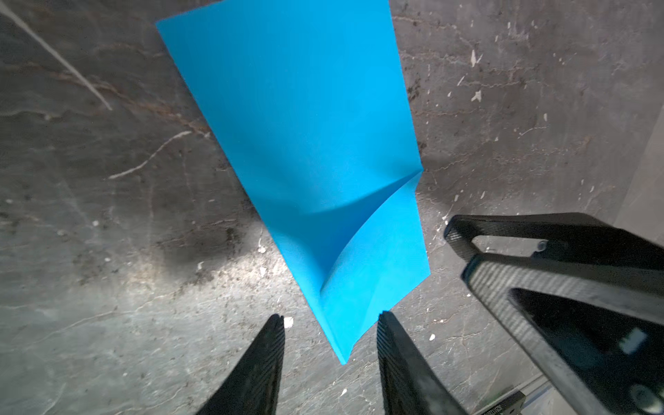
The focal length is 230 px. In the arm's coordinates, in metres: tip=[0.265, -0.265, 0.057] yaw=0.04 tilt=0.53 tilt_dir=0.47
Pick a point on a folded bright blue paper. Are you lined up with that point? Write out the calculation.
Folded bright blue paper: at (305, 144)
Where the gripper would land: (293, 276)
Error right in the image ≈ 0.009 m
Error up in the image ≈ 0.068 m
Image right, in the arm's axes = (cos(yaw), sin(yaw)) = (cos(0.04), sin(0.04)) = (0.999, 0.040)
Image up, in the arm's axes = (-sin(yaw), cos(yaw)) = (-0.040, 0.999)
Move = error right × image right + error up × image up = 0.009 × (0.999, 0.040) + 0.068 × (-0.040, 0.999) = (0.006, 0.068) m
Goal = tip + move = (0.265, -0.265) + (0.006, 0.068) = (0.271, -0.197) m
Length of the move = √(0.006² + 0.068²) = 0.068 m
Lined up (within 0.02 m)? 0.068 ≥ 0.02, so no
